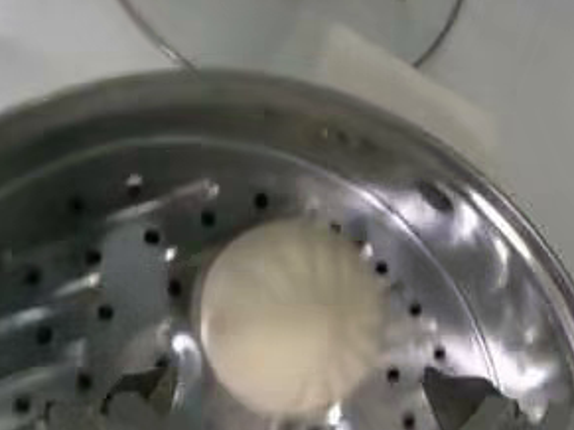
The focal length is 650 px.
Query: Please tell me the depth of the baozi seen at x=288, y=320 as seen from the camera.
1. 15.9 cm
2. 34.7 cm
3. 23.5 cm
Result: 3. 23.5 cm
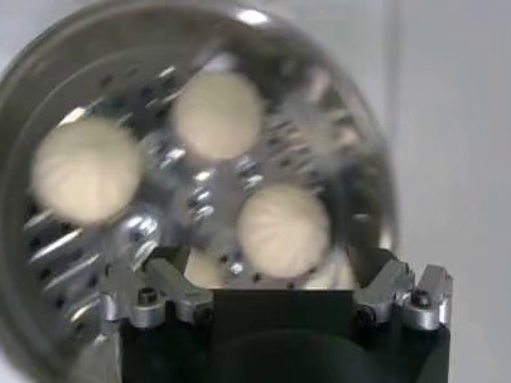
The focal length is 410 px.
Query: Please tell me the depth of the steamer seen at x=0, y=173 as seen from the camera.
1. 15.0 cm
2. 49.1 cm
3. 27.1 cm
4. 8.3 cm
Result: 3. 27.1 cm
